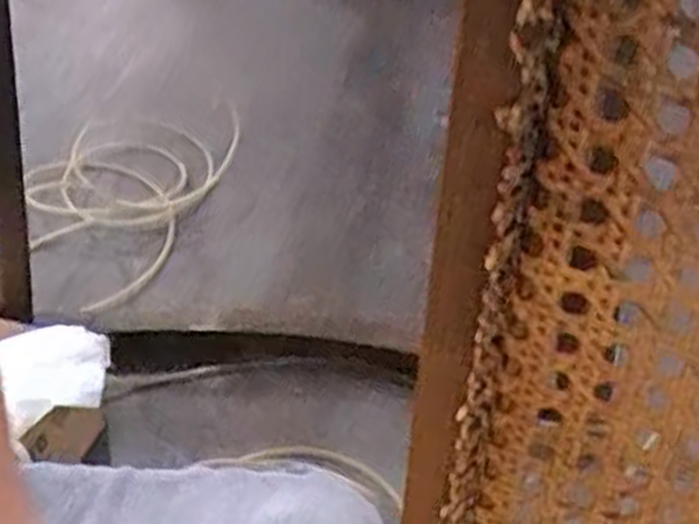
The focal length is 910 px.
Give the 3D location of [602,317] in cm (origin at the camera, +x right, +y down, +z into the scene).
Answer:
(6.7, 1.5, 23.9)

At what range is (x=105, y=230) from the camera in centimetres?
146.2

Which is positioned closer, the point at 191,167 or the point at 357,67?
the point at 191,167

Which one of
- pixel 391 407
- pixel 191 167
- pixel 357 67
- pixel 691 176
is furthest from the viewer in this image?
pixel 357 67

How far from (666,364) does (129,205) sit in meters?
1.306

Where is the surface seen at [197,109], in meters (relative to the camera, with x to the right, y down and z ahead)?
(-0.312, -0.315, 1.903)

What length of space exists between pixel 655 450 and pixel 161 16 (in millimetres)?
2097

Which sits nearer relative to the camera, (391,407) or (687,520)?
(687,520)

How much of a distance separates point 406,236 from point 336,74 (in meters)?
0.406

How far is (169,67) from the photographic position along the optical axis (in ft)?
6.810

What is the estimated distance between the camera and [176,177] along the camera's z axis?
5.264 feet

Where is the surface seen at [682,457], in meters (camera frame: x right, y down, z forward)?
(0.095, 0.056, 0.254)

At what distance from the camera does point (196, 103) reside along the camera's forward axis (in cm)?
191.9

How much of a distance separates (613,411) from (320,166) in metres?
1.619

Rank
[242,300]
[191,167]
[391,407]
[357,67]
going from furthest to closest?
[357,67], [191,167], [242,300], [391,407]

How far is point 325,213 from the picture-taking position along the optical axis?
71.44 inches

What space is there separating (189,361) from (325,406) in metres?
0.201

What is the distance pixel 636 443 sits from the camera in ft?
0.842

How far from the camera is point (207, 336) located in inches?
49.46

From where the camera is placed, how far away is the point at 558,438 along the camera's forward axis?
0.868ft

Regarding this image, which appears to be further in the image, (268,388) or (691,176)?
(268,388)

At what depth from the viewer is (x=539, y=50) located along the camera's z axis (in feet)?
0.718

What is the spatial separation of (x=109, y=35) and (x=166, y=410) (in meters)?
1.257
